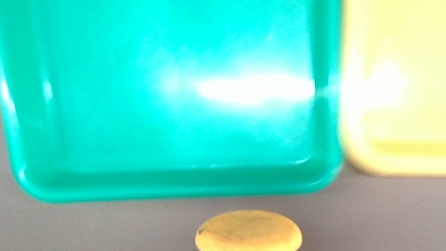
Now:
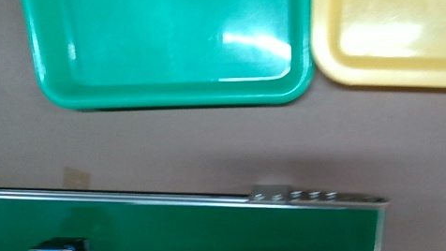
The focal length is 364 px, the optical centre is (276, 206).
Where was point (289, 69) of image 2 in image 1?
[315, 151]
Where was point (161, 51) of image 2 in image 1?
[165, 133]
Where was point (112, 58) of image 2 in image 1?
[105, 140]
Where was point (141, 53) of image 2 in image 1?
[141, 135]
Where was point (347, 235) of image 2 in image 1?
out of view
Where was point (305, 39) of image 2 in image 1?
[336, 124]
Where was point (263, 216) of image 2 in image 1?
out of view
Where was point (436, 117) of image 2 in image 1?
out of view
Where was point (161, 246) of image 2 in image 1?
out of view
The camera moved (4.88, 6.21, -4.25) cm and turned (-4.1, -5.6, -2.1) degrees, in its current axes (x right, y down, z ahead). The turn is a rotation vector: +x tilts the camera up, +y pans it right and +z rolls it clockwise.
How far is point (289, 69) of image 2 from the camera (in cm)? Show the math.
In image 1: (315, 151)
Lens distortion: small
With the camera's turn undone = (315, 151) rotated by (4.1, 5.6, 2.1) degrees = (355, 125)
Shift in x = 355 − 289 = 66 px
Pixels from centre = 355 − 276 = 79 px
Depth = (focal length × move right − pixels from centre × move ahead) ÷ shift = (364 × 4.88 − 79 × (-4.25)) ÷ 66 = (1776.32 − (-335.75)) ÷ 66 = 2112.07 ÷ 66 = 32.0 cm
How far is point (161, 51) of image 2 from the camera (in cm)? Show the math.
In image 1: (165, 133)
Lens distortion: small
With the camera's turn undone = (165, 133) rotated by (4.1, 5.6, 2.1) degrees = (204, 104)
Shift in y = 104 − 51 = 53 px
Pixels from centre = 104 − 206 = -102 px
Depth = (focal length × move down − pixels from centre × move ahead) ÷ shift = (364 × 6.21 − (-102) × (-4.25)) ÷ 53 = (2260.44 − 433.5) ÷ 53 = 1826.94 ÷ 53 = 34.5 cm
